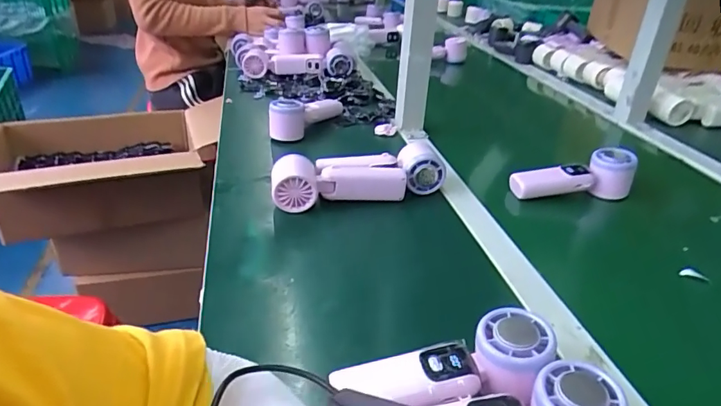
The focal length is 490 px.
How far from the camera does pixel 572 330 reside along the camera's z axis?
434 mm

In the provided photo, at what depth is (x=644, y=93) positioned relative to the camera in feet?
2.93

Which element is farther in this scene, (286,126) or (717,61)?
(717,61)

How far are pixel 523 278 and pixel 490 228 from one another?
9.7cm

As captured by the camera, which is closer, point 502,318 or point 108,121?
point 502,318

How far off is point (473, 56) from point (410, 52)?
0.66 m

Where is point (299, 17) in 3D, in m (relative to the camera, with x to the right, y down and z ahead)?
(-0.196, -0.598, 1.569)

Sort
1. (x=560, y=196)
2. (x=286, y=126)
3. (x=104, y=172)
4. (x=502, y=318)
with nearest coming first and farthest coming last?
(x=502, y=318) < (x=560, y=196) < (x=286, y=126) < (x=104, y=172)

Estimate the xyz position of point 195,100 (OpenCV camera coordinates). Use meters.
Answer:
(-0.524, -0.324, 1.539)

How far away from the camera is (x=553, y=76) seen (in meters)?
1.20

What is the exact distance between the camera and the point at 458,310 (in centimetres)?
56.9

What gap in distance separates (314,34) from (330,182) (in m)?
0.60

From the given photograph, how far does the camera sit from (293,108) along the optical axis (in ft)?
2.52

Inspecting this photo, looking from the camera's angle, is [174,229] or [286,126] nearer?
[286,126]

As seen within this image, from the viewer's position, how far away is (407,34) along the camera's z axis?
73.4 centimetres

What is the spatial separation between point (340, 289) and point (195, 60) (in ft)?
4.10

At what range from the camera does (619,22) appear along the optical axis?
3.928 feet

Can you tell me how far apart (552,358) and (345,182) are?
0.33 metres

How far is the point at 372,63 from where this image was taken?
1405 mm

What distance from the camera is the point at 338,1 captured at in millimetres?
1871

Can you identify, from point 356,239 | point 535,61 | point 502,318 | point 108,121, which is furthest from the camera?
point 108,121

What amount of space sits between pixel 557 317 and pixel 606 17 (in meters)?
1.07

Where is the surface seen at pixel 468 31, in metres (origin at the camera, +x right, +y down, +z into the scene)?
(0.352, -0.560, 1.591)
